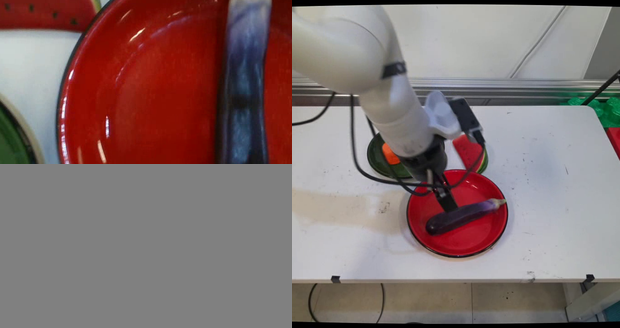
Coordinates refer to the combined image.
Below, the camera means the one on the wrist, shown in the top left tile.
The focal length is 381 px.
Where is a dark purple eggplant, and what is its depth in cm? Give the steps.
Position in the image: (242, 134)
Edge pixels: (217, 101), (263, 101)
Apparent size = 263 − 217 = 46 px
Real size ≈ 3.3 cm
Depth = focal length × real size ÷ apparent size = 381 × 3.3 ÷ 46 = 27.3 cm
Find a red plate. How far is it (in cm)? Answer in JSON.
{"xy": [152, 102], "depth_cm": 31.6}
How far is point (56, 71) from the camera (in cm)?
32.7
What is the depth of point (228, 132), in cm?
28.5
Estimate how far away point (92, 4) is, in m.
0.307
